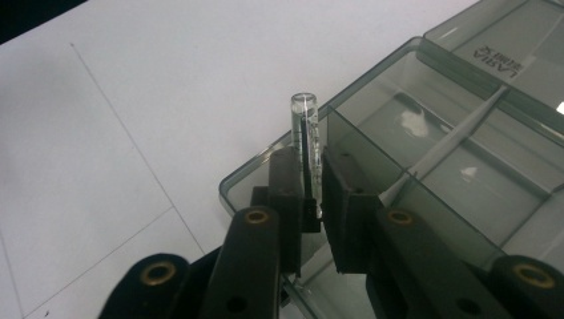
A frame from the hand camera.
Which is the closer of the two, the spot at (512,166) or the spot at (76,81)? Format: JSON
Answer:
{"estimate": "spot at (512,166)"}
Which is closer to where the photo was taken from, the spot at (361,267) or the spot at (499,197)? Format: JSON
Answer:
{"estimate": "spot at (361,267)"}
Find the distance between the spot at (548,51) and the camera. I need it in millimeters. Roughly is fine. Format: JSON
Answer:
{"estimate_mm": 176}
What's the distance to the spot at (220,209) from the camera position, in millimeters? Roughly is fine. Format: JSON
Answer:
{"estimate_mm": 163}
Any idea how far the spot at (202,225) is from the spot at (361,267), in millimeters? Roughly is fine. Format: JSON
Answer:
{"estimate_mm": 105}
